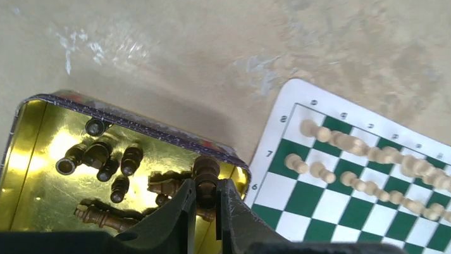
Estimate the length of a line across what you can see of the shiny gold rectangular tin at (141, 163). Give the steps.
Actual span ≈ 16.5 cm
Edges: (2, 160), (247, 167)
Apparent span = √((247 − 2)² + (167 − 160)²) = 245 px
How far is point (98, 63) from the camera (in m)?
0.220
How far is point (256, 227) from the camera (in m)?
0.086
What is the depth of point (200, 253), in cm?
26.3
